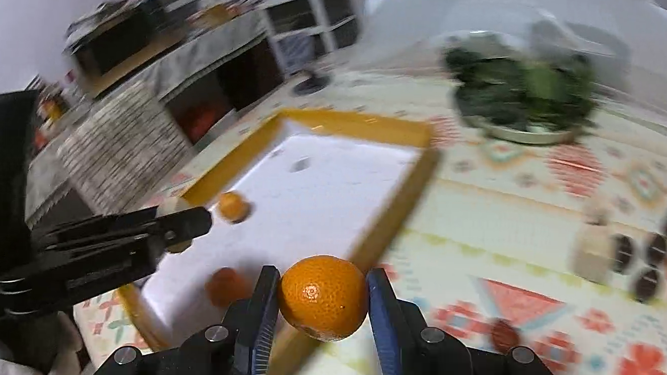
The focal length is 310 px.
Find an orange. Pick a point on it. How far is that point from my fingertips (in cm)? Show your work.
Where the fingertips would meet: at (322, 280), depth ≈ 12.9 cm
Orange: at (324, 296), depth ≈ 10.5 cm
Ahead = object depth − fingertip depth = 10.5 − 12.9 = -2.4 cm
Right of the fingertips ≈ 0.0 cm
Down from the fingertips ≈ 0.0 cm
Distance = √(ahead² + right² + down²) = √((-2.4)² + 0.0² + 0.0²) = 2.4 cm
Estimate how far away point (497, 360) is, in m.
0.067
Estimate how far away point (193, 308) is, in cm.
26.4
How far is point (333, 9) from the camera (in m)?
1.333
